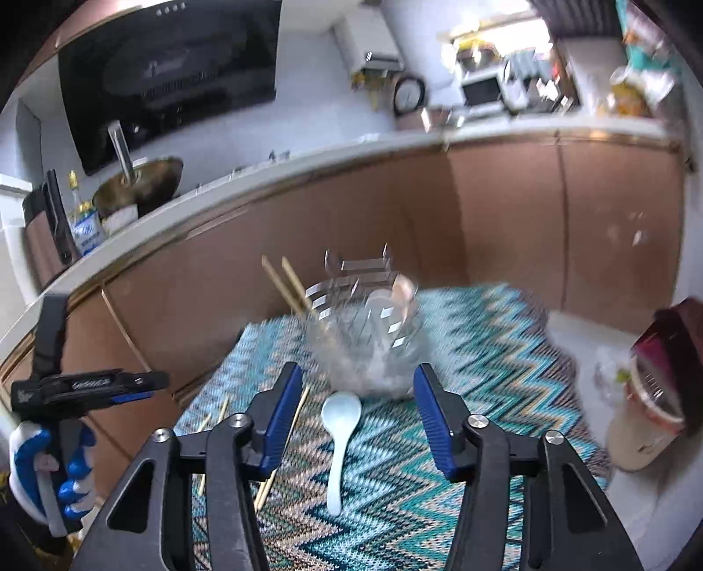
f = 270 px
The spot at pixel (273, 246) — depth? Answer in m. ~0.610 m
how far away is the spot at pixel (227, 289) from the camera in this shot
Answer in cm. ~56.5 cm
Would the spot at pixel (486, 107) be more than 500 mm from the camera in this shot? Yes
